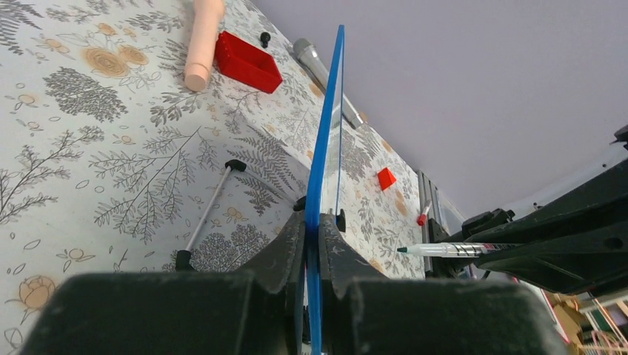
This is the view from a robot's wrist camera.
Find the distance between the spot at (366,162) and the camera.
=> Approximately 65.4 centimetres.
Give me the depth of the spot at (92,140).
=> Approximately 26.3 centimetres.
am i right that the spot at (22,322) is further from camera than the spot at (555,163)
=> No.
